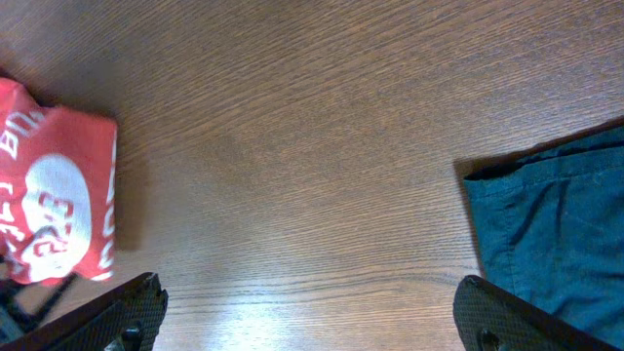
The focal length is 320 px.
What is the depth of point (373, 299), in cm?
26.9
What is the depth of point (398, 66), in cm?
20.8
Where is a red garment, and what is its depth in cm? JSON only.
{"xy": [57, 140], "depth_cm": 27.8}
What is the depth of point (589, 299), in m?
0.204
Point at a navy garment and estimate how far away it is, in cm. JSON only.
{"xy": [547, 198], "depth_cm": 19.8}
